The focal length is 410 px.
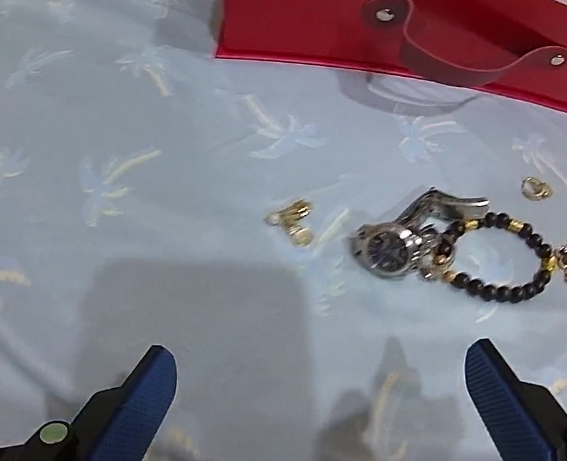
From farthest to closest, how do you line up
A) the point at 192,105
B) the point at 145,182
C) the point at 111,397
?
the point at 192,105 > the point at 145,182 > the point at 111,397

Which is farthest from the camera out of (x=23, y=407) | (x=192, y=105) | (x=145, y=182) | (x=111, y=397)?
(x=192, y=105)

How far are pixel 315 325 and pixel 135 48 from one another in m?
0.212

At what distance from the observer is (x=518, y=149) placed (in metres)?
0.234

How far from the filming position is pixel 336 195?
0.657 ft

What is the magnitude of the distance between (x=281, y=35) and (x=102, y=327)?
193 mm

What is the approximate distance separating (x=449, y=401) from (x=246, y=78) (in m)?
0.207

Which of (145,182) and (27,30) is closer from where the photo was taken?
(145,182)

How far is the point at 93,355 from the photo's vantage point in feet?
0.488

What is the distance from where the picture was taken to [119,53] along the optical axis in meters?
0.242

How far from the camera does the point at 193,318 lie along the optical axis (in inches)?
6.39

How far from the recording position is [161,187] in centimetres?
19.3

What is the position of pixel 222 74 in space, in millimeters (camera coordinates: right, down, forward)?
(-38, -95, 238)

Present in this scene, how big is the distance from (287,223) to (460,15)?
16.1 cm

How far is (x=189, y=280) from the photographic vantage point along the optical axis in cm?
17.1

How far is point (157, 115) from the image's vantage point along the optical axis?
216 mm

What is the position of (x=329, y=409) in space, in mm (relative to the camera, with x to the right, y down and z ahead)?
(17, 70, 148)

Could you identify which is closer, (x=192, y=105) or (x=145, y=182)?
(x=145, y=182)

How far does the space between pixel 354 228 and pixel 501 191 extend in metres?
0.098

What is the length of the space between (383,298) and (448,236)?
4.9cm

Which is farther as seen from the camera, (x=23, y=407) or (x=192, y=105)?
(x=192, y=105)

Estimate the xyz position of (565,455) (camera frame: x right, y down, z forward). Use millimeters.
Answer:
(55, 46, 58)

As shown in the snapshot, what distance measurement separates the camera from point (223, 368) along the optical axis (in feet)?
0.502
